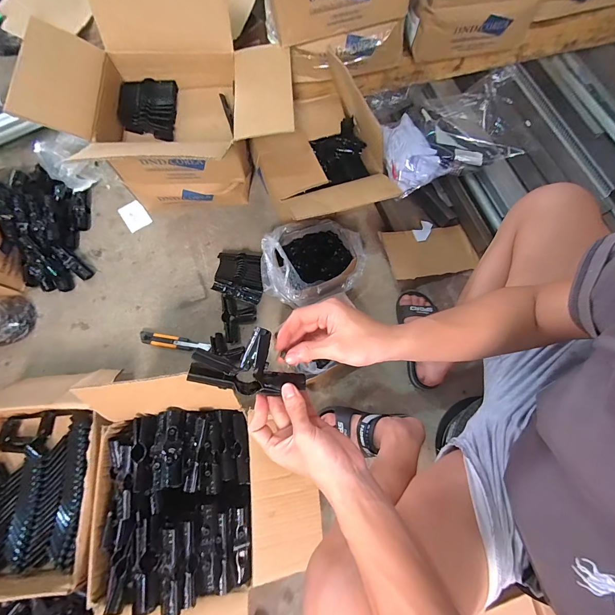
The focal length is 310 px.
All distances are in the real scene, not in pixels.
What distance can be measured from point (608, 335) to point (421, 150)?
0.69 metres

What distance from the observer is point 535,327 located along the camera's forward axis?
0.38 m

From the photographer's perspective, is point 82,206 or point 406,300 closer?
point 406,300

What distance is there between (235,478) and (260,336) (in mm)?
391

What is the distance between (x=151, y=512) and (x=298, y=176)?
31.85 inches

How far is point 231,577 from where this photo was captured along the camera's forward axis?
0.55 m

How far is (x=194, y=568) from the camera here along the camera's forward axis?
53.1 cm

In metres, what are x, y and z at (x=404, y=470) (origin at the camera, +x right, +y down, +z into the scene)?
(0.171, 0.284, 0.522)

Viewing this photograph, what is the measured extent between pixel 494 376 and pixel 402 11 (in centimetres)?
85.6

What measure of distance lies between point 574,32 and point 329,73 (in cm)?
79.5

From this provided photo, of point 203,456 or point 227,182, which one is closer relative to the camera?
point 203,456

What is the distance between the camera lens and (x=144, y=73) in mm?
828

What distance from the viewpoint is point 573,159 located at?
2.799 feet

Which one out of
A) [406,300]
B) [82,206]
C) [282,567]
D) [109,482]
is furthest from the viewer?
[82,206]

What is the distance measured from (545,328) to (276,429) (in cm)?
35.8

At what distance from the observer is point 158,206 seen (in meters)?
0.94

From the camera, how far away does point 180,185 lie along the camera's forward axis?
0.83m

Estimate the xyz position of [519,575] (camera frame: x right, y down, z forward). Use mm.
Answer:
(290, 365, 394)

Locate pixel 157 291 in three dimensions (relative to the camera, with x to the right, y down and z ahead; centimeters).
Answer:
(-40.6, -4.1, 88.6)

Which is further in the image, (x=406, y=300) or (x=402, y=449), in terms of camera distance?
(x=406, y=300)

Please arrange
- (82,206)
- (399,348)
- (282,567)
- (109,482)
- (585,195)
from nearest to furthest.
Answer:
1. (399,348)
2. (585,195)
3. (282,567)
4. (109,482)
5. (82,206)

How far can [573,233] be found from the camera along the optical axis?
463mm

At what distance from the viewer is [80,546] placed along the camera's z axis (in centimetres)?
58.7
